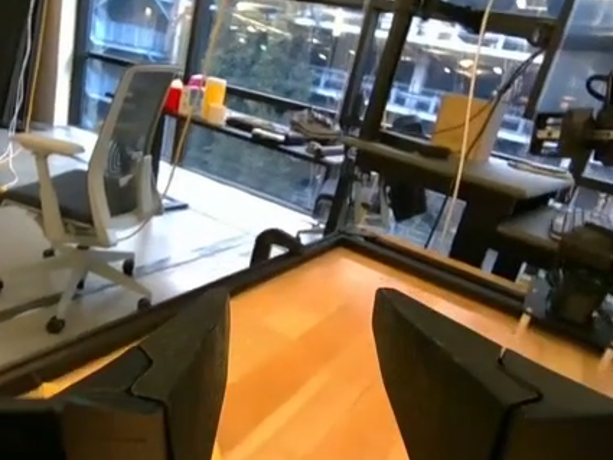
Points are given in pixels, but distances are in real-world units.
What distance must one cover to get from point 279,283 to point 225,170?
3.654 m

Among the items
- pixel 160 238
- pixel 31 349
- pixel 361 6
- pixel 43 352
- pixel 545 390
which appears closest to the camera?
pixel 545 390

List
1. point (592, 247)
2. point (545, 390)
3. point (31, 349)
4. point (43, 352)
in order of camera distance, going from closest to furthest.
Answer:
point (545, 390) < point (43, 352) < point (592, 247) < point (31, 349)

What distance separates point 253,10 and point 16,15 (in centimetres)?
207.3

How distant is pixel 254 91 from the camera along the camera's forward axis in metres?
3.891

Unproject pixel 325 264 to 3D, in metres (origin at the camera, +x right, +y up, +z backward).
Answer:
(0.027, -0.055, -0.752)

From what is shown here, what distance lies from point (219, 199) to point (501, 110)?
2.950 metres

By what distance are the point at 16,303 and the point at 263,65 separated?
273.3 cm

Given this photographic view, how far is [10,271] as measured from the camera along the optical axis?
2076mm

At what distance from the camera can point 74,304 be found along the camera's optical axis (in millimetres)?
1936

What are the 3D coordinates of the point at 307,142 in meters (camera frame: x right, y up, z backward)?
(0.000, 0.441, -2.357)

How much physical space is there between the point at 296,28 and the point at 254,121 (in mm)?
1533

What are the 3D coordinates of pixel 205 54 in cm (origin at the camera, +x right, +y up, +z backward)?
(-88.5, 153.4, -398.4)

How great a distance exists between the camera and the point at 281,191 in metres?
4.024

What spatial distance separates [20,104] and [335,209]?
3.506m

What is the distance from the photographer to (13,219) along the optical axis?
260.1 cm

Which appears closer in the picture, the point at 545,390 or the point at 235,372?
the point at 545,390

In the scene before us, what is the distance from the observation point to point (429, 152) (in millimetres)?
1184

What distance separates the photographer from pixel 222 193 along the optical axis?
13.592ft

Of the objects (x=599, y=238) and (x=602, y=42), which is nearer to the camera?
(x=599, y=238)

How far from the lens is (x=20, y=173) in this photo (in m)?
3.346

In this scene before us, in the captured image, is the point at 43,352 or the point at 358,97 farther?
the point at 358,97

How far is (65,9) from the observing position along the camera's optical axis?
14.122ft
